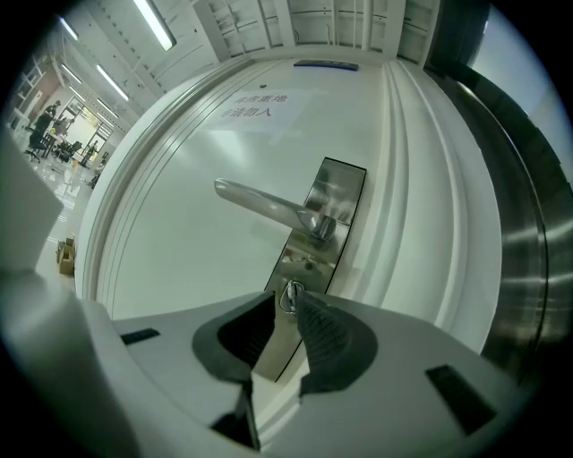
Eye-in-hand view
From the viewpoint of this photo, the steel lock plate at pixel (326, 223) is 0.122 m away.
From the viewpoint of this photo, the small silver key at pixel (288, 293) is 0.141 m away.
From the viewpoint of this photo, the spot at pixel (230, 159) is 0.241 m away.
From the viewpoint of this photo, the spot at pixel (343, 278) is 0.137 m away.
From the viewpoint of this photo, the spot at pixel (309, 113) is 0.249 m away.
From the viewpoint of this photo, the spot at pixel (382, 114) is 0.208 m away.
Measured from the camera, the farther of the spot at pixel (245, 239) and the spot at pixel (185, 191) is the spot at pixel (185, 191).
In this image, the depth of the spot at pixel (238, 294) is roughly 0.157 m.
